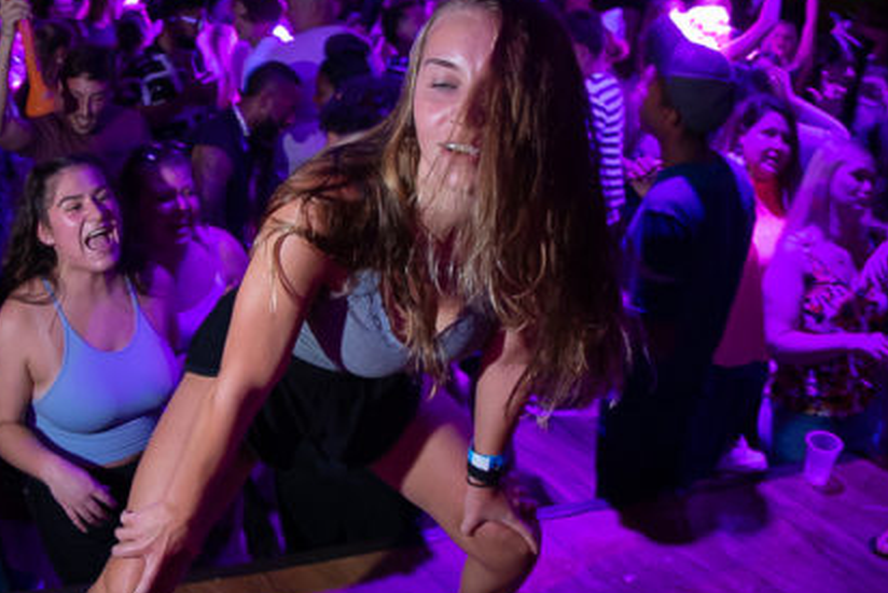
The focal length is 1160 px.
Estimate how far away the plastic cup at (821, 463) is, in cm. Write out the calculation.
Opposite edges: (823, 430), (823, 490)
True size ≈ 16.9 cm
Apparent size = 490 - 430 = 60 px
Distance = focal length · true size / apparent size = 1160 · 16.9 / 60 = 326.7 cm
